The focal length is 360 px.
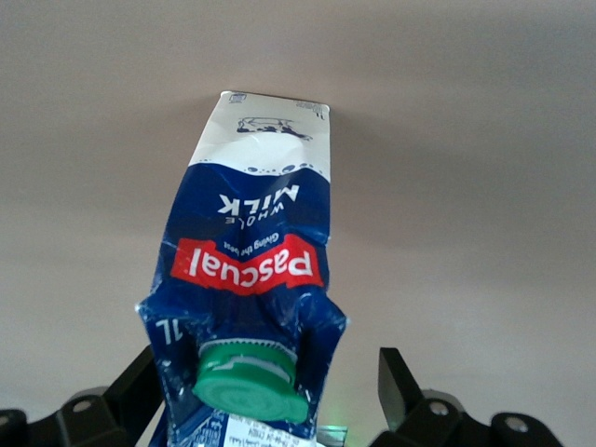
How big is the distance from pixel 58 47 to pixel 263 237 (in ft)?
0.683

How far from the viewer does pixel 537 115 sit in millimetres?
249

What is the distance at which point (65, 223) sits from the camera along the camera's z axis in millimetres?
315

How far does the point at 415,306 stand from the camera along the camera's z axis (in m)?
0.373

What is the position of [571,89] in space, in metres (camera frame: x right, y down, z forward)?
(0.181, -0.090, 0.238)

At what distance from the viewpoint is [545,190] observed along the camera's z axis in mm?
285

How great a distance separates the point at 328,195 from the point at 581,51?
0.203 meters

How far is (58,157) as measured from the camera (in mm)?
276

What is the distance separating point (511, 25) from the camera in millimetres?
216

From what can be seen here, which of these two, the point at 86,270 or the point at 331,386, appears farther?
the point at 331,386

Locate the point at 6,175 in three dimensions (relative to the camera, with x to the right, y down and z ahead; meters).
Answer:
(-0.235, -0.040, 0.286)

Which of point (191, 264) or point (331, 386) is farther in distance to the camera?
point (331, 386)

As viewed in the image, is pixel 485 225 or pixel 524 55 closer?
pixel 524 55

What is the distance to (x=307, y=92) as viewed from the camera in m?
0.243

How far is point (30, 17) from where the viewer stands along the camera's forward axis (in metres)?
0.218

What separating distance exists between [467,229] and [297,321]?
25.2cm

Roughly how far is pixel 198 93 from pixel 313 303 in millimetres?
192

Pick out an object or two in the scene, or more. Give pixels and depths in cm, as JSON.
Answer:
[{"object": "milk", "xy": [251, 261], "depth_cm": 12.6}]
